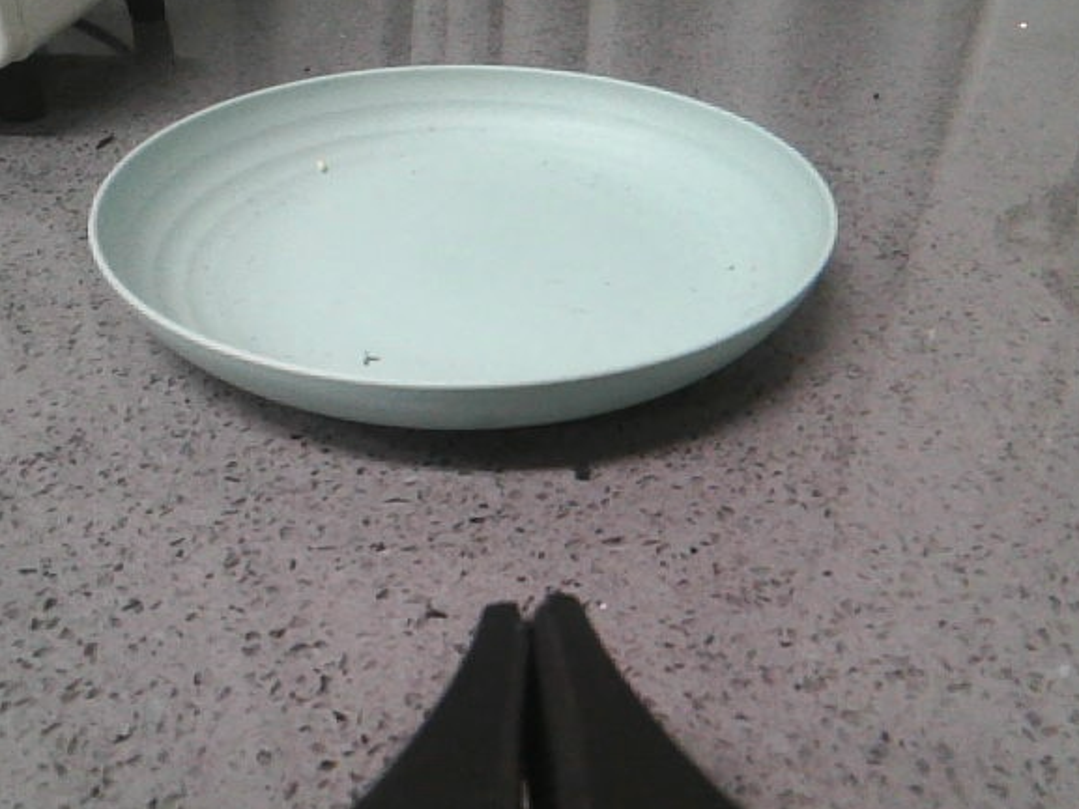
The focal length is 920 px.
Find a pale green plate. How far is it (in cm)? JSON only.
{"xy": [470, 247], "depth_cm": 28.0}
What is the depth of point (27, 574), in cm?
17.7
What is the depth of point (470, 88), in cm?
34.0
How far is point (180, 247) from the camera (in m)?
0.265
